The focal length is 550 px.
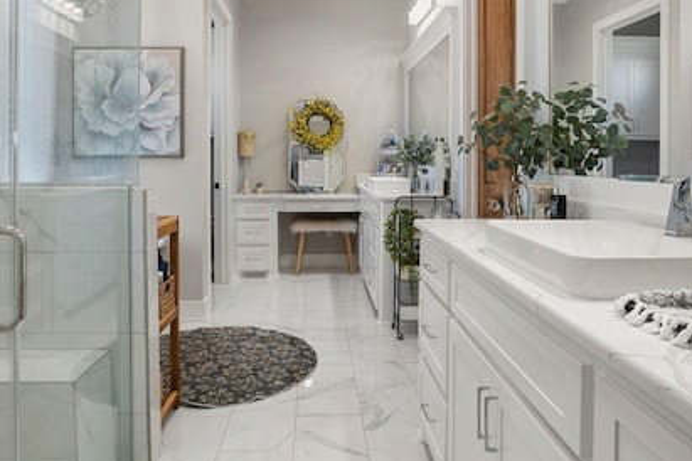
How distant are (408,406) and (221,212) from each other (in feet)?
9.39

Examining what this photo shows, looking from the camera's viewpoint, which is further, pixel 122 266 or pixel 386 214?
pixel 386 214

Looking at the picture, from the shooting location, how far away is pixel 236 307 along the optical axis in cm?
428

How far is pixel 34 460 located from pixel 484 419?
4.10 ft

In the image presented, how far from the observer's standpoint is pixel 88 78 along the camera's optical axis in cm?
188

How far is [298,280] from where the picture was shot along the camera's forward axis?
17.0 feet

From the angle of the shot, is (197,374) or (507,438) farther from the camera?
(197,374)

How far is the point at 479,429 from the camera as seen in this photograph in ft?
4.62

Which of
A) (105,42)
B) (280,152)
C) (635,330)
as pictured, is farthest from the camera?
(280,152)

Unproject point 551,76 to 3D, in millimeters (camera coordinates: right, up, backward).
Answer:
(791, 597, -2086)

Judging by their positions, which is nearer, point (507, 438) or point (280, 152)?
point (507, 438)

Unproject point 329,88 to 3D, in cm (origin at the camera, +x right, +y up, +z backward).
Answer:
(-17, 145, -546)

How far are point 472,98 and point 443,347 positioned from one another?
77.5 inches

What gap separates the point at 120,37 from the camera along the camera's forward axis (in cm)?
200

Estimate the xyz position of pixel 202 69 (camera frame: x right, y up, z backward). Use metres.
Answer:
(-1.01, 1.13, -3.75)

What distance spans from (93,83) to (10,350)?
933 mm

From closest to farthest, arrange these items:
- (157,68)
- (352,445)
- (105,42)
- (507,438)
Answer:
(507,438), (105,42), (352,445), (157,68)

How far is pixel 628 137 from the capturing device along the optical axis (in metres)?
1.67

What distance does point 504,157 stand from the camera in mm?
2039

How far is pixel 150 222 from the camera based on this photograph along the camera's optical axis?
2.05 meters

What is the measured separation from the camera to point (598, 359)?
78cm

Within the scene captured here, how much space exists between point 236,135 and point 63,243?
3.67 m

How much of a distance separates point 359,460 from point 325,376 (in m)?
0.81
